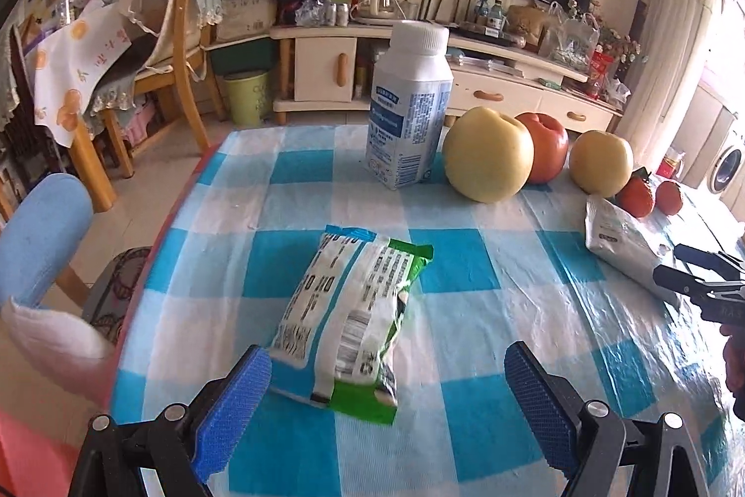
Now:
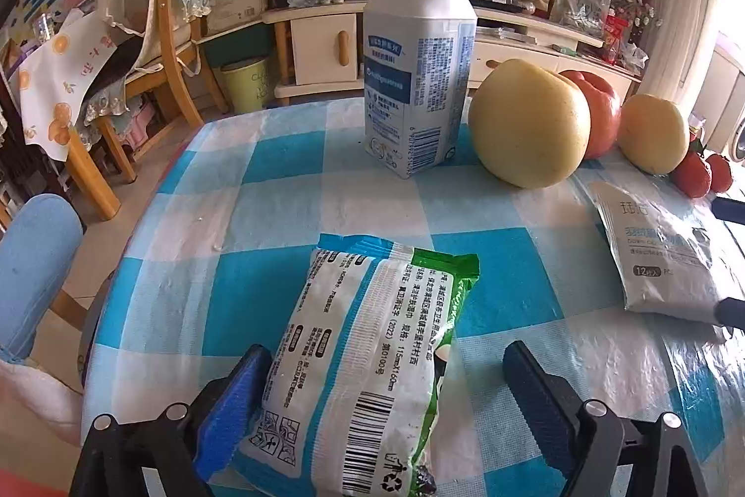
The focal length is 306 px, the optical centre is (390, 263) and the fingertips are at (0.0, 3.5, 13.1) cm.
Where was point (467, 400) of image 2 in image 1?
[429, 332]
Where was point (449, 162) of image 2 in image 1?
[426, 180]
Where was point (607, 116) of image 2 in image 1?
[554, 151]
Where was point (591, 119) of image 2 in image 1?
[535, 155]
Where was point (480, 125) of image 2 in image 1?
[449, 156]
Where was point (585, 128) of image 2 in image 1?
[528, 162]
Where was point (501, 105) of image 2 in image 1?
[464, 143]
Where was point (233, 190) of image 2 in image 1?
[262, 187]
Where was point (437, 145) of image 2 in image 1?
[417, 167]
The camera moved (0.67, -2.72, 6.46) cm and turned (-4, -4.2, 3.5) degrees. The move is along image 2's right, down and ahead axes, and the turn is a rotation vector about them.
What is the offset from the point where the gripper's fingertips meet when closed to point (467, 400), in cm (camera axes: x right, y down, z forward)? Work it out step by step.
Match in image 1: (429, 332)
Lens distortion: too large to triangulate
Estimated depth ~ 10.7 cm
Right of the camera ~ 3.0 cm
Down from the camera ~ 5.3 cm
Offset = (right, down, depth) - fingertips = (3.0, 5.3, 10.7) - (0.0, 3.5, 13.1) = (3.0, 1.8, -2.4) cm
Would closing now pinch that exact spot? maybe
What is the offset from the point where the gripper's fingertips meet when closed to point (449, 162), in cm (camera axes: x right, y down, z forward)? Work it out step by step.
Match in image 1: (426, 180)
Lens distortion: small
Corrected for the turn = (426, 180) rotated by (4, 4.2, -3.5) degrees = (444, 153)
Disparity in y = 153 - 162 = -9 px, too small to triangulate
Estimated depth ~ 19.0 cm
Right of the camera ~ 3.9 cm
Down from the camera ~ -6.6 cm
Offset = (right, down, depth) - fingertips = (3.9, -6.6, 19.0) - (0.0, 3.5, 13.1) = (3.9, -10.1, 5.9) cm
Would closing now pinch that exact spot? no
